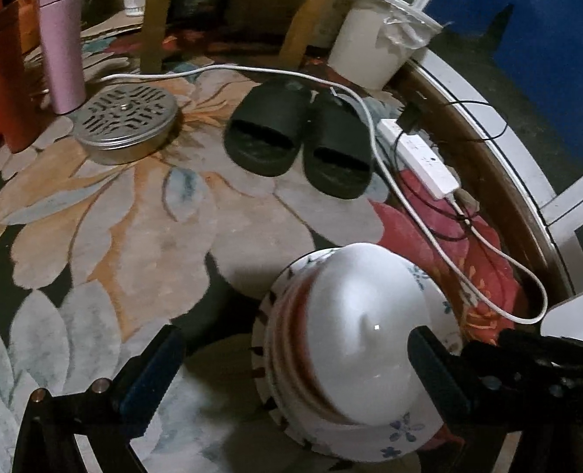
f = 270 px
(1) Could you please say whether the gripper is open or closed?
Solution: It is open.
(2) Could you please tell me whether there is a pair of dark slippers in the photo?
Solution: Yes, there is.
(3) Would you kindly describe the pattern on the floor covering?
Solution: It has a pattern of large petal and leaf shapes in grey, tan and dark tones.
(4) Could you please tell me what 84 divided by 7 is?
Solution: It is 12.
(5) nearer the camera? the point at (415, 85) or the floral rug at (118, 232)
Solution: The floral rug at (118, 232) is closer.
